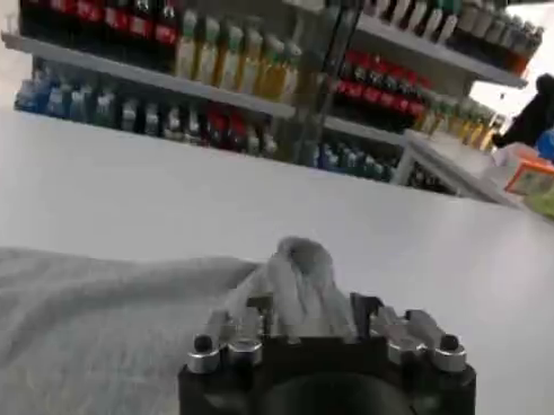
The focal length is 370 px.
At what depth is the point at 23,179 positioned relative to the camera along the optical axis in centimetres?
36.6

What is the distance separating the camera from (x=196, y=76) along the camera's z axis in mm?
1244

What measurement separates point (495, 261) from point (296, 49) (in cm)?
102.7

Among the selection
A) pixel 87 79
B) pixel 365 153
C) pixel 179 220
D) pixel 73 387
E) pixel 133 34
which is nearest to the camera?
pixel 73 387

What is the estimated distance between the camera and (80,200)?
1.194 feet

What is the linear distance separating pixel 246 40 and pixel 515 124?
105.0cm

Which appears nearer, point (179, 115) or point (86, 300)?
point (86, 300)

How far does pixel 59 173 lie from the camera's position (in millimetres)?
395

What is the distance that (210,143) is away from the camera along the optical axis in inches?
52.82

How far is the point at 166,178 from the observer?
450 mm

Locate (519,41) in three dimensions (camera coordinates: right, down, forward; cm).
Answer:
(98.2, -67.4, 146.4)

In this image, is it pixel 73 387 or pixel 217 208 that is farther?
pixel 217 208

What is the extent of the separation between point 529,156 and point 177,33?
1105mm

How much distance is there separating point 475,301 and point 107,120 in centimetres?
118.4

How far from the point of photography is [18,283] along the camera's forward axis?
0.25m

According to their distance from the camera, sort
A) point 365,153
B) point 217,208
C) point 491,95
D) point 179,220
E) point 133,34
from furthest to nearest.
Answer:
1. point 491,95
2. point 365,153
3. point 133,34
4. point 217,208
5. point 179,220

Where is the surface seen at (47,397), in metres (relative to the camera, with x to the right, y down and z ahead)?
(-0.119, 0.099, 0.196)

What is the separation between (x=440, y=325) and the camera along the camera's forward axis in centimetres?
35.3

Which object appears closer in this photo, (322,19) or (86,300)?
(86,300)

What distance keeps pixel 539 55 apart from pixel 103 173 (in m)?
2.60

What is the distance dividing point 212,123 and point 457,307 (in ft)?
3.68

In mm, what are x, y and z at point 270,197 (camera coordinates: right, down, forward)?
(-8, -13, 492)

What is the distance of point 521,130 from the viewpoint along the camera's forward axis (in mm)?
1363
